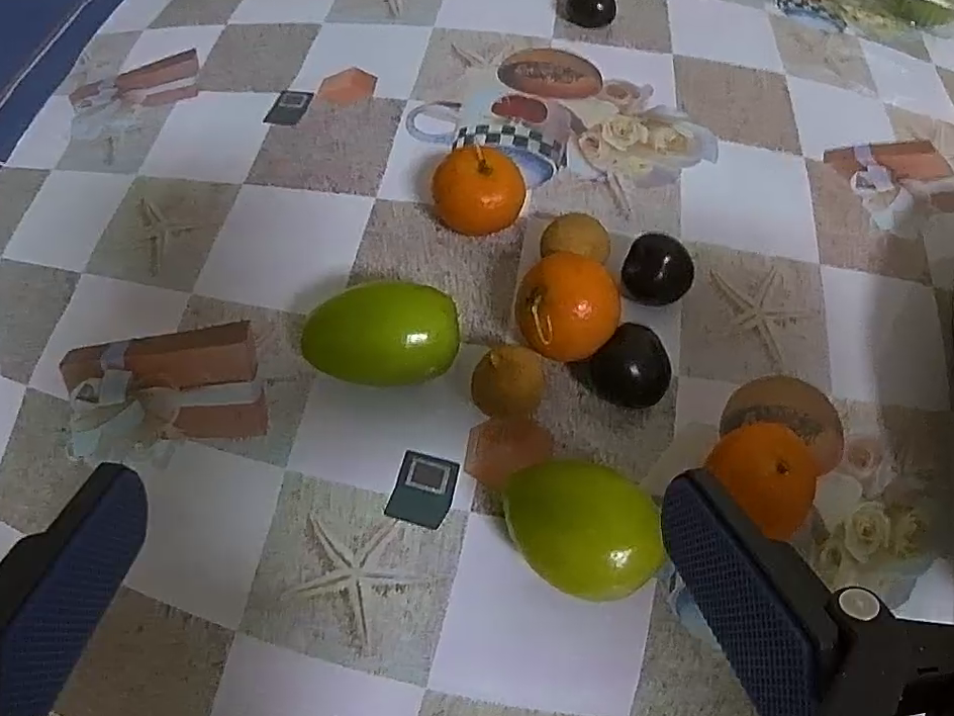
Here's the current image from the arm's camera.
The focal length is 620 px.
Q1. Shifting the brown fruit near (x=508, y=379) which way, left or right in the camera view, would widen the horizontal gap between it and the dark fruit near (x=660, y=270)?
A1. left

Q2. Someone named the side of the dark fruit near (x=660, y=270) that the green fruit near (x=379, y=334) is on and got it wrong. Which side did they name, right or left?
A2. right

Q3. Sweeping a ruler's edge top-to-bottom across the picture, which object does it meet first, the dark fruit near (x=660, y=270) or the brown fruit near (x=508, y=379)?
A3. the dark fruit

